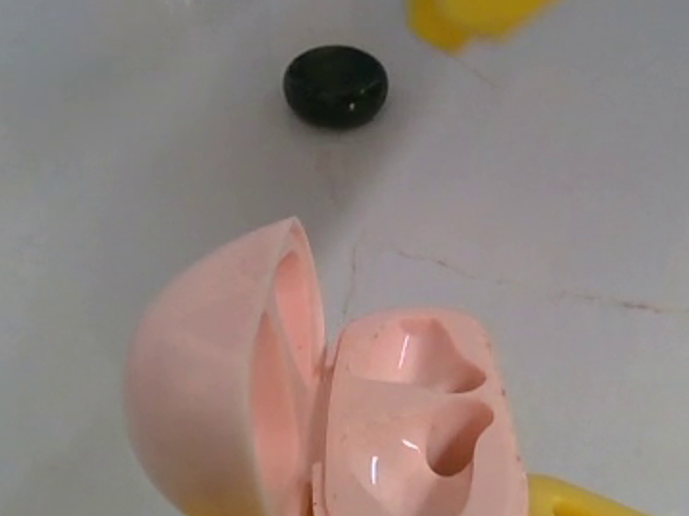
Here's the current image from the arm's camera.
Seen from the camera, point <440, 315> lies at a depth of 3.8in.
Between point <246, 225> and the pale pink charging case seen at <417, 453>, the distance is 9.4in.
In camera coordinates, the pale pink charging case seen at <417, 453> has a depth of 3.2in.
